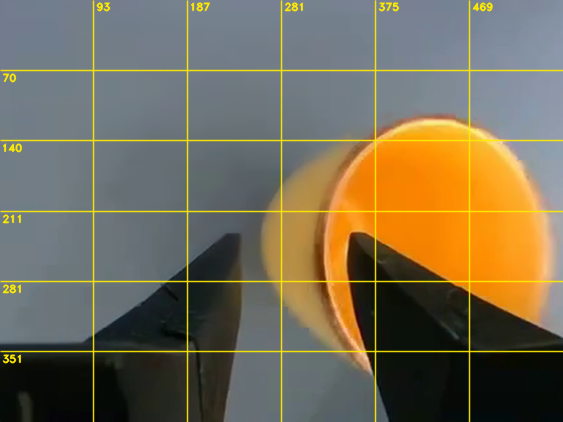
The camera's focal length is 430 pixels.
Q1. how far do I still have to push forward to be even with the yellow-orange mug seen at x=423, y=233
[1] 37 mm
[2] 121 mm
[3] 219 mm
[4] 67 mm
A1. 4

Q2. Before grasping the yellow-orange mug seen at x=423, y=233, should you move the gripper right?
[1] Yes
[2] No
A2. 1

